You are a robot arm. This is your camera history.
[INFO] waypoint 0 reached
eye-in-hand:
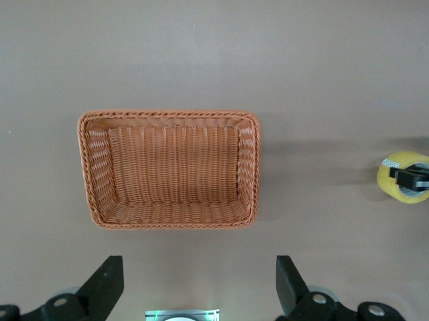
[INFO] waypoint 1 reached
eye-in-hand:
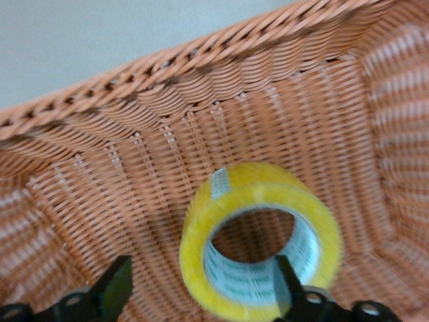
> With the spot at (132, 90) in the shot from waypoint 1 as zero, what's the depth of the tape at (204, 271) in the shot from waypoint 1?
Estimated 3.3 centimeters.
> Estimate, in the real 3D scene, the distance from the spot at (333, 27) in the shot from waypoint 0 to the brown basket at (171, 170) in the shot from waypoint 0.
Estimated: 43.4 centimeters.
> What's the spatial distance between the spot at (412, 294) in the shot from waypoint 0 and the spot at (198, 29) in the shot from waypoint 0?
They're about 83.5 centimeters apart.
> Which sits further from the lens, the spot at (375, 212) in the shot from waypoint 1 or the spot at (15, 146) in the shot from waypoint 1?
The spot at (375, 212) in the shot from waypoint 1 sits farther back.
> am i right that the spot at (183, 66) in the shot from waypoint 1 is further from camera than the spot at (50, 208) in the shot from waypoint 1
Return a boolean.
False
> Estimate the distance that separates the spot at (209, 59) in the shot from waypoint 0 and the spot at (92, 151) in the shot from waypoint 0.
approx 29.0 centimeters
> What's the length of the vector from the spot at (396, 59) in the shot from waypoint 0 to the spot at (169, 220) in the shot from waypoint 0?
Somewhere around 56.8 centimeters.
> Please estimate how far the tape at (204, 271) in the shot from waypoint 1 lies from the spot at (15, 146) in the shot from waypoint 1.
I'd say 14.1 centimeters.
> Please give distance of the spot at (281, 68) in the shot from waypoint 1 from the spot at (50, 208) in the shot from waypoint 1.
It comes to 20.7 centimeters.
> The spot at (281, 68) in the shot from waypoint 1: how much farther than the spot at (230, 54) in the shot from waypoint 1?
Around 4.1 centimeters, I think.
